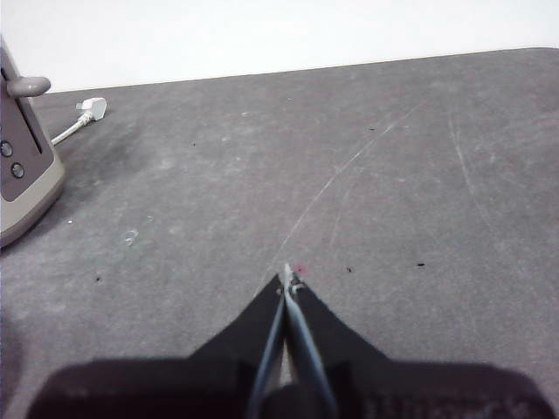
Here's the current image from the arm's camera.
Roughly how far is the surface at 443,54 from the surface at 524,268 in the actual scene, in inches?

21.3 in

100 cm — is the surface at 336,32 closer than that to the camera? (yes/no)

yes

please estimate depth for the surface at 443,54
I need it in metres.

0.705 m

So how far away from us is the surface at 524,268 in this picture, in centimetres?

28.0 cm

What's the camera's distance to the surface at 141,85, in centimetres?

74.2 cm

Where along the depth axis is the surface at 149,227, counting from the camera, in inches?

14.3 in

